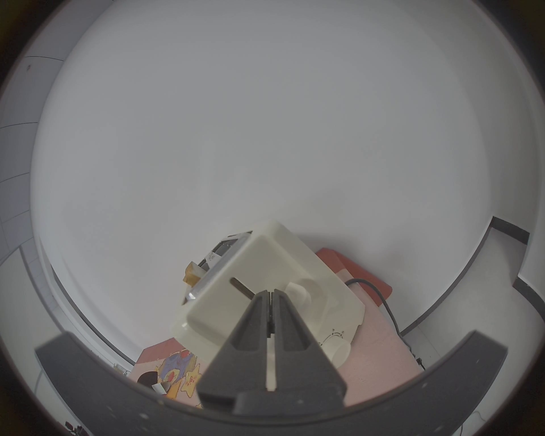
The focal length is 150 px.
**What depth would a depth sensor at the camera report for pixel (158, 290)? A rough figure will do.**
35 cm

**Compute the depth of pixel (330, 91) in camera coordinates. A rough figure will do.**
22 cm

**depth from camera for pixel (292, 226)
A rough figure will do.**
29 cm

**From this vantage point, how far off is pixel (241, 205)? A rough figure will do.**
28 cm

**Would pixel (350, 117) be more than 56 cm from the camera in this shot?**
nope

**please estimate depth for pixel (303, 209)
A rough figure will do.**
28 cm

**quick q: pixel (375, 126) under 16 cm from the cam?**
nope

